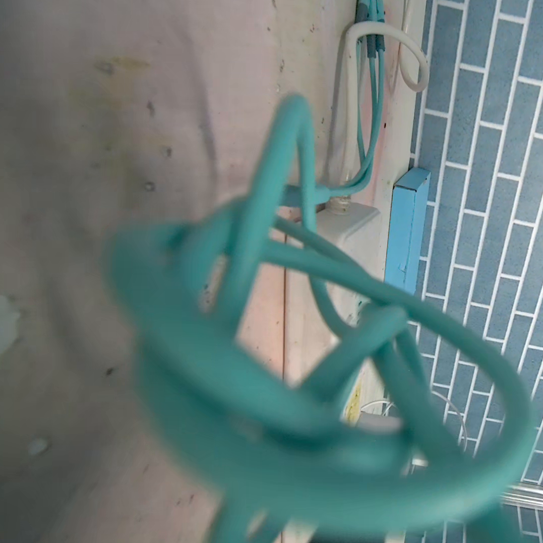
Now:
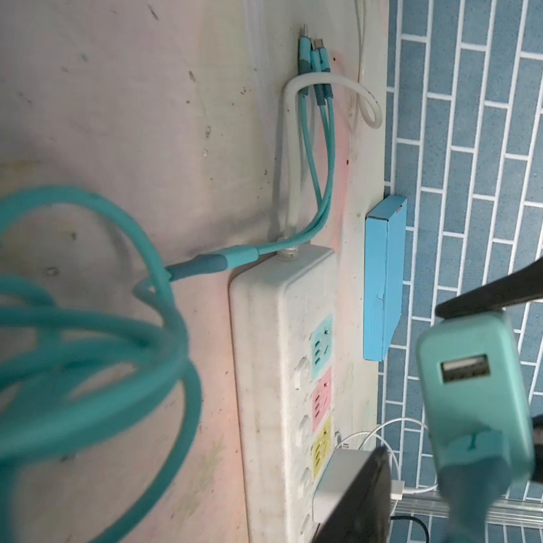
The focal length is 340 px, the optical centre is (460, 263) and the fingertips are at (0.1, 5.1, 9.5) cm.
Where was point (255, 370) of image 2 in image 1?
[306, 321]
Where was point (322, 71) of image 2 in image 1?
[379, 22]
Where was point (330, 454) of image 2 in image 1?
[358, 416]
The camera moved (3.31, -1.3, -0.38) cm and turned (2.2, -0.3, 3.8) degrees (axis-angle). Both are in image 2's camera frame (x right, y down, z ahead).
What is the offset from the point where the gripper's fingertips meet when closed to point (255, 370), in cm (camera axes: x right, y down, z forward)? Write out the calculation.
Same point in image 1: (306, 321)
Lens distortion: small
Corrected for the turn = (306, 321) rotated by (-2.2, 0.3, -3.8) degrees = (312, 344)
Shift in x = 312 - 255 = 57 px
Pixels from centre = 312 - 460 = -148 px
Depth = (focal length * move right - pixels from centre * move ahead) / shift = (340 * 3.31 - (-148) * (-0.38)) / 57 = (1125.4 - 56.24) / 57 = 1069.16 / 57 = 18.8 cm
Right of the camera: about -11.4 cm
Down from the camera: about 5.5 cm
From the fingertips = (right, down, depth) - fingertips = (-11.4, 5.5, 18.8) - (0.1, 5.1, 9.5) = (-11.5, 0.4, 9.3) cm
Between the fingers? no
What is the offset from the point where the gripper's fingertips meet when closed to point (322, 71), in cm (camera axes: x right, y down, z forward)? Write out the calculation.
Same point in image 1: (379, 22)
Lens distortion: small
Corrected for the turn = (379, 22) rotated by (-2.2, 0.3, -3.8) degrees = (368, 47)
Shift in x = 368 - 322 = 46 px
Pixels from centre = 368 - 460 = -92 px
Depth = (focal length * move right - pixels from centre * move ahead) / shift = (340 * 3.31 - (-92) * (-0.38)) / 46 = (1125.4 - 34.96) / 46 = 1090.44 / 46 = 23.7 cm
Right of the camera: about -9.6 cm
Down from the camera: about -12.5 cm
From the fingertips = (right, down, depth) - fingertips = (-9.6, -12.5, 23.7) - (0.1, 5.1, 9.5) = (-9.7, -17.6, 14.2) cm
Between the fingers? no
